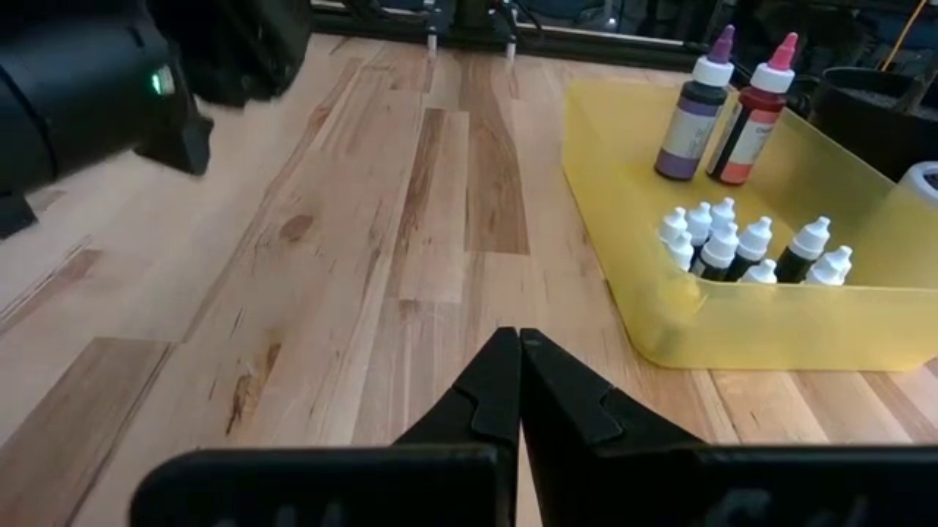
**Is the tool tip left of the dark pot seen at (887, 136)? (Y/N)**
Y

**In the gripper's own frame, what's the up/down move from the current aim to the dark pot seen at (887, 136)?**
About 1.0in up.

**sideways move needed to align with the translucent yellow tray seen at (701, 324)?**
It's 3.9in right.

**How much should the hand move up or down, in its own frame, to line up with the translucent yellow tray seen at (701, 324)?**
It's 2.0in down.

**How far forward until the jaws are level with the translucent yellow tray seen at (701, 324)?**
4.2in.

